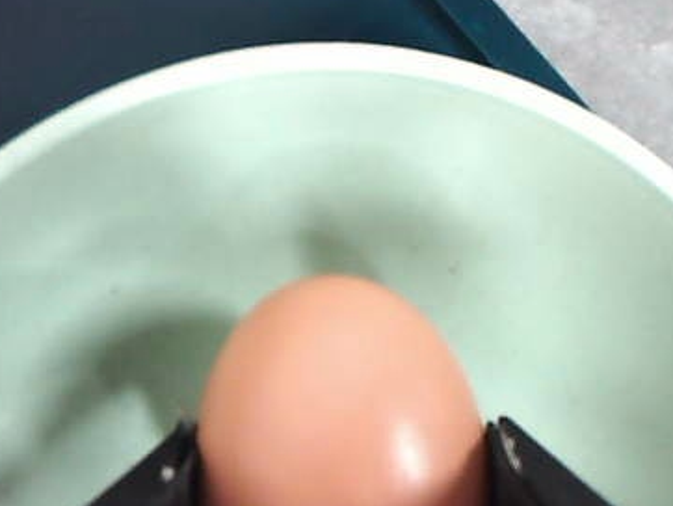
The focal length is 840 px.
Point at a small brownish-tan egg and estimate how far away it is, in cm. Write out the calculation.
Position in the image: (343, 458)
Edge pixels: (203, 489), (484, 478)
Size in the image = √((484 - 203)² + (489 - 478)²) = 281 px
Real size ≈ 3.8 cm
Depth = focal length · real size / size in the image = 840 · 3.8 / 281 = 11.4 cm
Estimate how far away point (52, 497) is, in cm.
14.1
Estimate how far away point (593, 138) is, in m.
0.115
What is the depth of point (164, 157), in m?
0.118
